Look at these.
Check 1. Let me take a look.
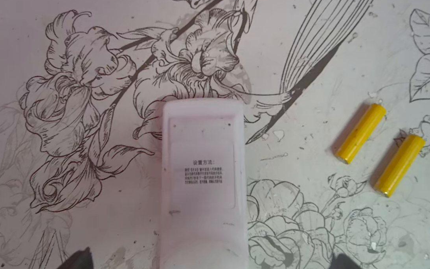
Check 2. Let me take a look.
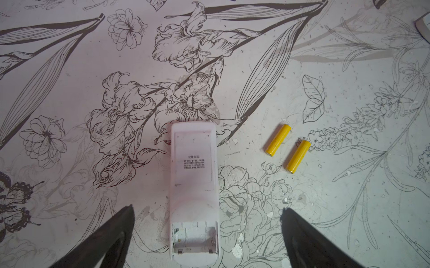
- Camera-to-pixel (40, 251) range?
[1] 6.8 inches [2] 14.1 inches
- 1
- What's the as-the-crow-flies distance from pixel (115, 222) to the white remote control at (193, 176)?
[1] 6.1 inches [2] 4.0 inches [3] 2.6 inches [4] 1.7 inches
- 2
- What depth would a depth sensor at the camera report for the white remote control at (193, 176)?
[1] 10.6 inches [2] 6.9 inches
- 2
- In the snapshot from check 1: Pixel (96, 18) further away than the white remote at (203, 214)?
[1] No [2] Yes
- 2
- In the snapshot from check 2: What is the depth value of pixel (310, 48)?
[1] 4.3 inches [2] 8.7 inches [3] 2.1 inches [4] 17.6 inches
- 2
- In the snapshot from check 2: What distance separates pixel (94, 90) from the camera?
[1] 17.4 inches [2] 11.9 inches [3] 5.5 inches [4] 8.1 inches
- 4
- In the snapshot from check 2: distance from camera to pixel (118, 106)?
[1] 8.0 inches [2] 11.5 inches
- 1
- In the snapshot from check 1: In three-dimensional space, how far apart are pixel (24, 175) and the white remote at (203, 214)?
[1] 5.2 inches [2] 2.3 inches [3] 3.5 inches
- 1
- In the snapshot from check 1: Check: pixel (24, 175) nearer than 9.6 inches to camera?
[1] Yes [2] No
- 1
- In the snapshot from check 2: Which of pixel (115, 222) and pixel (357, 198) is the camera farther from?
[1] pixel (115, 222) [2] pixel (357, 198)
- 2
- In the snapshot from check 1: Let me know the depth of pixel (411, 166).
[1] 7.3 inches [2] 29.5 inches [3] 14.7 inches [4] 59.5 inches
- 1
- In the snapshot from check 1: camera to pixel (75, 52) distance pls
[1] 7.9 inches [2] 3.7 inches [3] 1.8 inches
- 1
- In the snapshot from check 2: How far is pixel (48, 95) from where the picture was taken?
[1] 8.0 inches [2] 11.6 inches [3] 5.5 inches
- 1
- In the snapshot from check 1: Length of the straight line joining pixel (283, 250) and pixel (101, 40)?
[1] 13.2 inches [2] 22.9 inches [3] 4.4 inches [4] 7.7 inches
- 4
